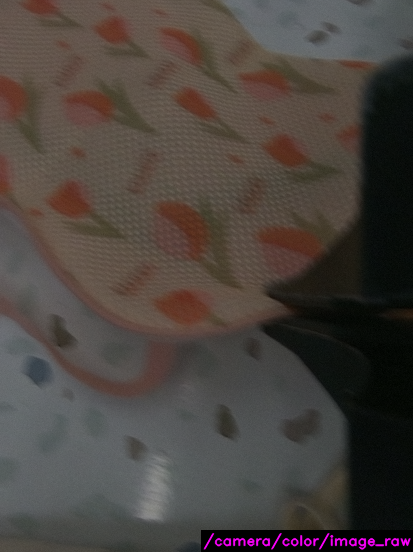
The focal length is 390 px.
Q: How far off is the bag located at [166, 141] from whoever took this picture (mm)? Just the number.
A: 186
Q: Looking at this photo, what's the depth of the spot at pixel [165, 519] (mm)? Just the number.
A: 172
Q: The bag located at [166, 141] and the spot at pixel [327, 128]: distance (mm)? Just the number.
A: 77
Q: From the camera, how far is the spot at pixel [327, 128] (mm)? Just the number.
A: 190
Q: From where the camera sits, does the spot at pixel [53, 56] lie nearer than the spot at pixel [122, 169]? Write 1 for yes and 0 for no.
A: 0
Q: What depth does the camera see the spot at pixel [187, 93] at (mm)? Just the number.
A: 200
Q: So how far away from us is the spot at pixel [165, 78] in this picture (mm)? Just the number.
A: 205
